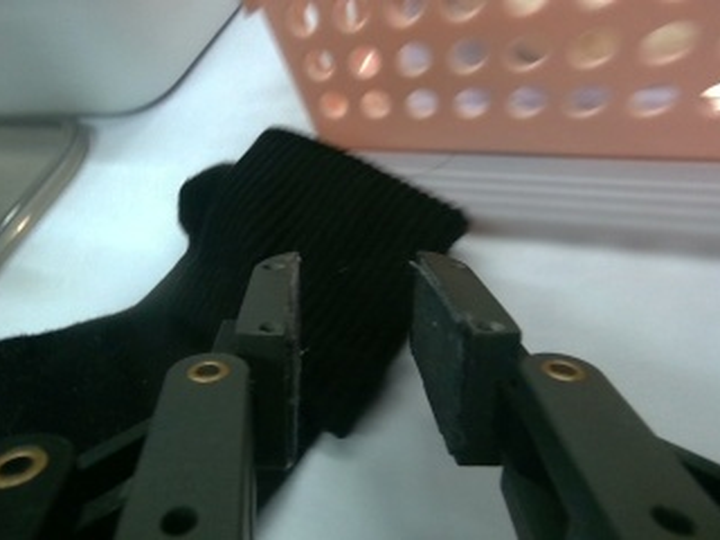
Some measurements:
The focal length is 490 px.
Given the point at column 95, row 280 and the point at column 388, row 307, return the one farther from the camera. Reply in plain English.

As for the point at column 95, row 280 and the point at column 388, row 307, the farther away is the point at column 95, row 280.

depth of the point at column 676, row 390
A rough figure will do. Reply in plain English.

The point at column 676, row 390 appears at a camera distance of 11 cm.

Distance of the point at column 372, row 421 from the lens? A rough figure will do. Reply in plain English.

The camera sees the point at column 372, row 421 at a depth of 12 cm.

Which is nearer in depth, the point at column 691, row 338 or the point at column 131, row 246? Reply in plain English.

For the point at column 691, row 338 versus the point at column 131, row 246, closer to the camera is the point at column 691, row 338.

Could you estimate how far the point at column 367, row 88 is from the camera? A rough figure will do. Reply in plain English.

Looking through the camera, the point at column 367, row 88 is about 15 cm away.

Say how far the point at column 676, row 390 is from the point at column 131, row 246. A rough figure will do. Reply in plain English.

Going straight from the point at column 676, row 390 to the point at column 131, row 246 covers 17 cm.

